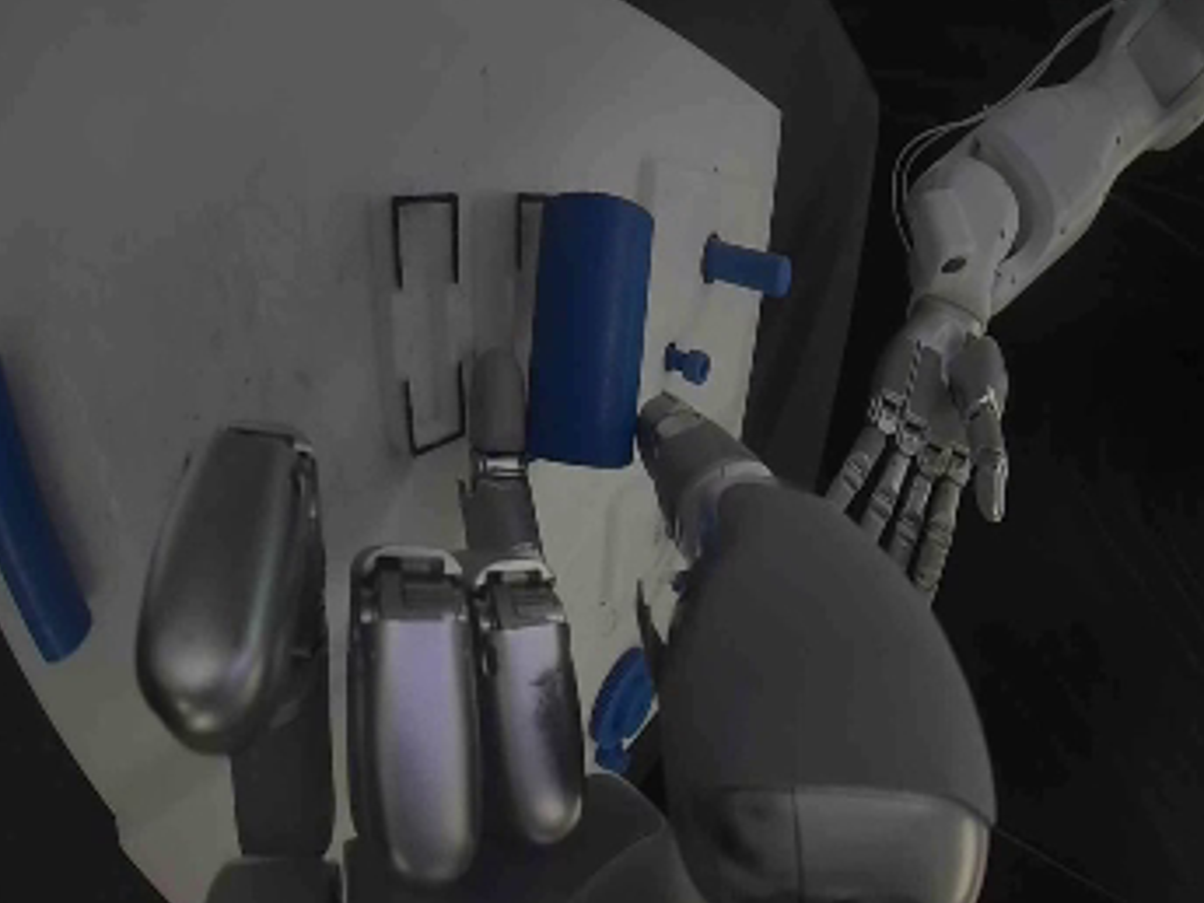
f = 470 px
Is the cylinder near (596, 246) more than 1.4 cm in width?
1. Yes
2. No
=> 1.
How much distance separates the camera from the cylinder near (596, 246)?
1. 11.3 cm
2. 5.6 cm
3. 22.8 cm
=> 1.
